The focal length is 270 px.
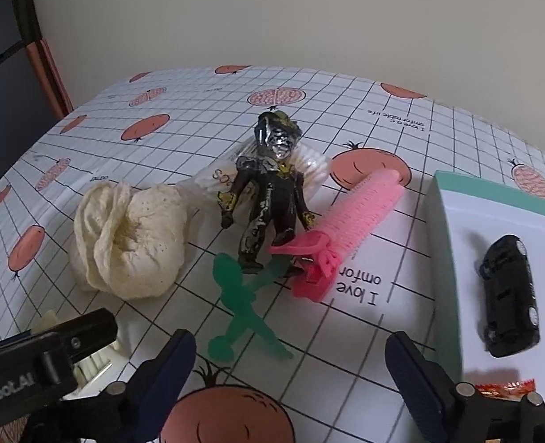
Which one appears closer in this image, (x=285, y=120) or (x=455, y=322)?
(x=455, y=322)

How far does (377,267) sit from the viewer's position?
6.05 inches

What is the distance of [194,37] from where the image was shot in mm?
486

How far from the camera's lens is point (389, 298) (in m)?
0.14

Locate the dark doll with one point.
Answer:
(272, 197)

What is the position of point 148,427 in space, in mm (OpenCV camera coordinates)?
(-38, 58, 56)

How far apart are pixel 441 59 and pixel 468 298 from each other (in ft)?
1.19

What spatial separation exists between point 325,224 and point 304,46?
1.298 feet

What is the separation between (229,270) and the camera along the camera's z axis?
124 millimetres

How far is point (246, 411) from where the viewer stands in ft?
0.36

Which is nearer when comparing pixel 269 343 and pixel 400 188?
pixel 269 343

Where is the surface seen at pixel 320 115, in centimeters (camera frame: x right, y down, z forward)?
(5.0, -11.7, 28.1)

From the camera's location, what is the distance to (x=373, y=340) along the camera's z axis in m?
0.12

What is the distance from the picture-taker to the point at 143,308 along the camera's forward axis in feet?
0.50

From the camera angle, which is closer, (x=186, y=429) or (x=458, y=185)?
(x=186, y=429)

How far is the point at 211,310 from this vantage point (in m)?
0.15

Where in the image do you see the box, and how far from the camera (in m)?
(445, 255), 0.127 m

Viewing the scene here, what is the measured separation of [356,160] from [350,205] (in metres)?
0.09

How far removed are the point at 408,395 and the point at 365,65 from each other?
0.43 meters
